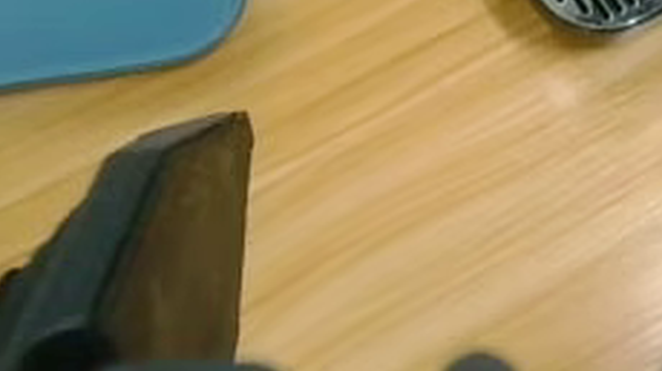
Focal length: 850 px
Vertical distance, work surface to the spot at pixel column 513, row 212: 0.0 cm
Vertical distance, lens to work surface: 32.3 cm
